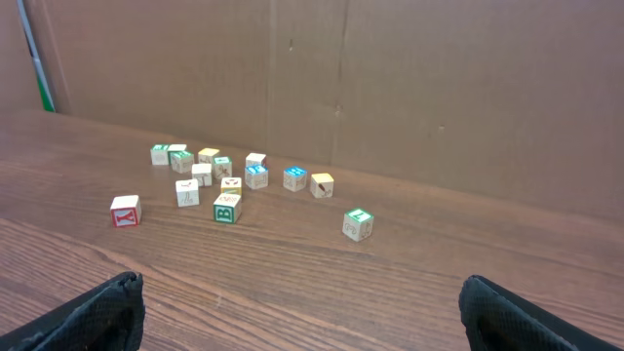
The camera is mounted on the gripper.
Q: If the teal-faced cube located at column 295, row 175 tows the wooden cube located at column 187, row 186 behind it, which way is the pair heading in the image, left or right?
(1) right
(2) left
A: 1
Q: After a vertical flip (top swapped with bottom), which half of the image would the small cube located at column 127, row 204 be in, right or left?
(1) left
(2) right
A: 1
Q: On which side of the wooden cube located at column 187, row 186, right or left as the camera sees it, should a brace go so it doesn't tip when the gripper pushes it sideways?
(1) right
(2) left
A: 2
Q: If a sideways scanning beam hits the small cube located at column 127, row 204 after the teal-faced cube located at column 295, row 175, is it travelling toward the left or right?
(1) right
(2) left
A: 2
